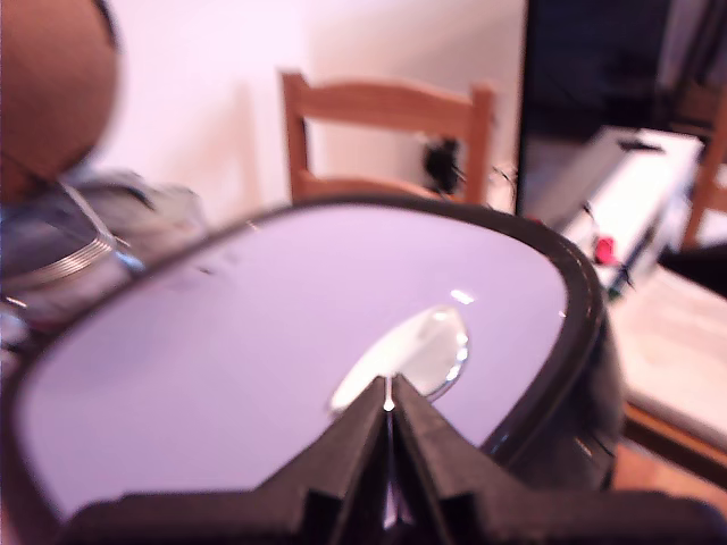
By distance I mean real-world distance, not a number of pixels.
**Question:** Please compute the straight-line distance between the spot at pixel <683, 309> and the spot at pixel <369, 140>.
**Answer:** approx. 54.2 cm

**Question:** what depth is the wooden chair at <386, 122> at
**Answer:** approx. 57.6 cm

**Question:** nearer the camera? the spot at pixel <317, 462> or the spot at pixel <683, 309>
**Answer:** the spot at pixel <317, 462>

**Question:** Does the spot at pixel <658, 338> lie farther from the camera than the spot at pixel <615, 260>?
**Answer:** no

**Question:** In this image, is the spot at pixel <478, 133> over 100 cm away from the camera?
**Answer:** no

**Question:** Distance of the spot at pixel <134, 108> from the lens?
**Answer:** approx. 56.3 cm

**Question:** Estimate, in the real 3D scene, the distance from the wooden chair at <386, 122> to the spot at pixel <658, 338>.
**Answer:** approx. 47.4 cm

